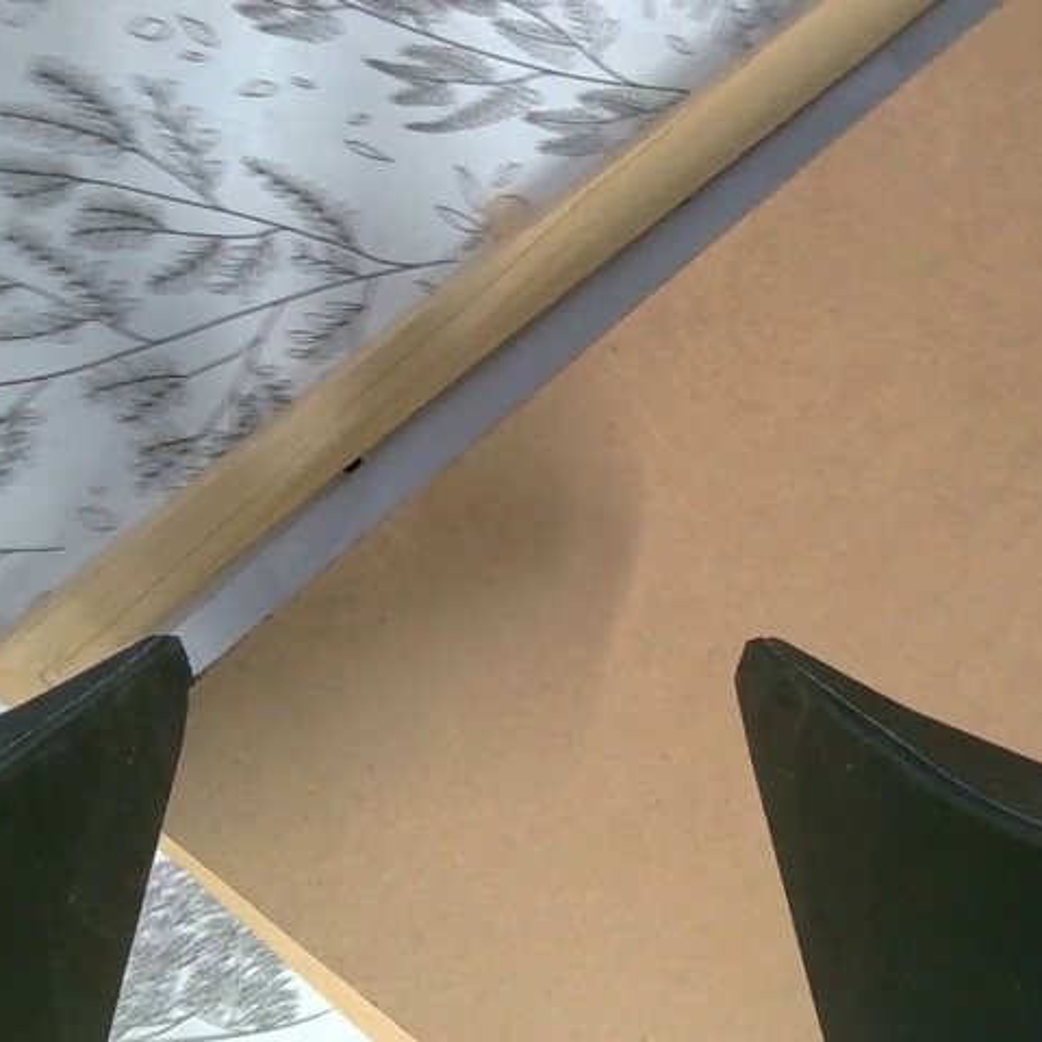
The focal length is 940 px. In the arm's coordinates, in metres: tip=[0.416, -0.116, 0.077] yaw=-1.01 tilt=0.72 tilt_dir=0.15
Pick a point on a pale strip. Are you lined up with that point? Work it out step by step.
Pale strip: pixel (569, 326)
Spot straight below the gripper: (399, 574)
Gap right in the picture ~ 0.043 m
Gap up in the picture ~ 0.050 m
Picture right, in the arm's axes = (cos(yaw), sin(yaw)) = (cos(-1.01), sin(-1.01)) = (0.532, -0.847)
Picture up, in the arm's axes = (-sin(yaw), cos(yaw)) = (0.847, 0.532)
Move = gap right * picture right + gap up * picture up = 0.043 * (0.532, -0.847) + 0.050 * (0.847, 0.532) = (0.065, -0.010) m
Target = tip + move = (0.416, -0.116) + (0.065, -0.010) = (0.481, -0.126) m
Distance to move = sqrt(0.065**2 + (-0.010)**2) = 0.066 m
Lined up (within 0.02 m)? 0.066 >= 0.02, so no
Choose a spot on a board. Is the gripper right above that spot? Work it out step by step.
Board: pixel (908, 435)
Spot straight below the gripper: (399, 574)
Gap right in the picture ~ 0.127 m
Gap up in the picture ~ 0.024 m
Picture right, in the arm's axes = (cos(yaw), sin(yaw)) = (cos(-1.01), sin(-1.01)) = (0.532, -0.847)
Picture up, in the arm's axes = (-sin(yaw), cos(yaw)) = (0.847, 0.532)
Move = gap right * picture right + gap up * picture up = 0.127 * (0.532, -0.847) + 0.024 * (0.847, 0.532) = (0.088, -0.095) m
Target = tip + move = (0.416, -0.116) + (0.088, -0.095) = (0.504, -0.211) m
Distance to move = sqrt(0.088**2 + (-0.095)**2) = 0.129 m
Lined up (within 0.02 m)? 0.129 >= 0.02, so no
